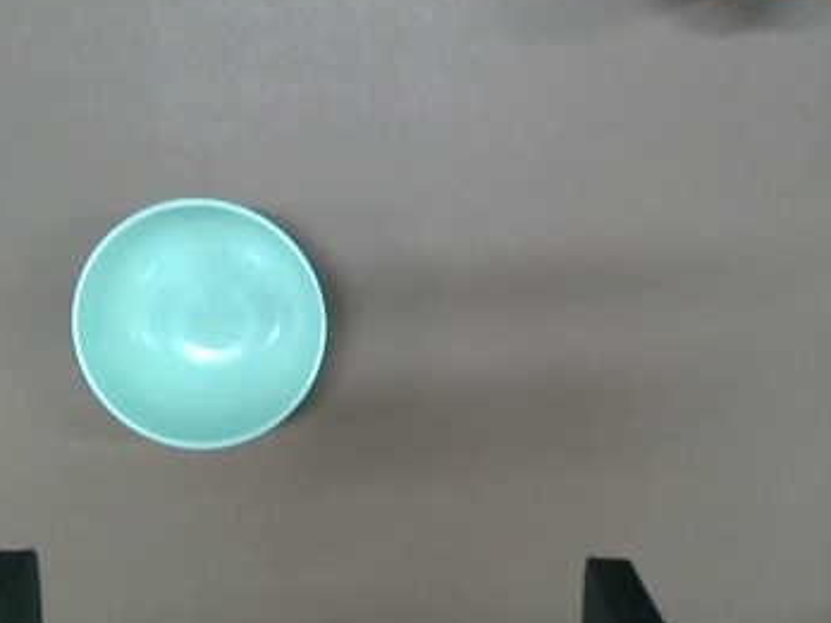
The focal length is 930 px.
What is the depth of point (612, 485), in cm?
55.6
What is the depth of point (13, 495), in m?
0.56
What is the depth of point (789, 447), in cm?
55.3
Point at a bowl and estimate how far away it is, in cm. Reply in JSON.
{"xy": [197, 301], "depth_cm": 53.6}
